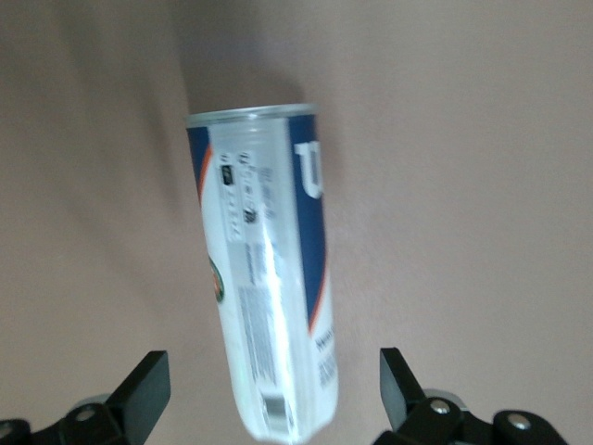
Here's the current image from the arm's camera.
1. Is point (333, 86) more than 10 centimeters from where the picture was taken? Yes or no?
yes
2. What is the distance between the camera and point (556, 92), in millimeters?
Around 240 millimeters.
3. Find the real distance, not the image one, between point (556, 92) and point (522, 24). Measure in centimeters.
Approximately 5 centimeters.
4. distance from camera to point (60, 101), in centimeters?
The depth is 24 centimeters.
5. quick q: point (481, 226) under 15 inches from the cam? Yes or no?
yes
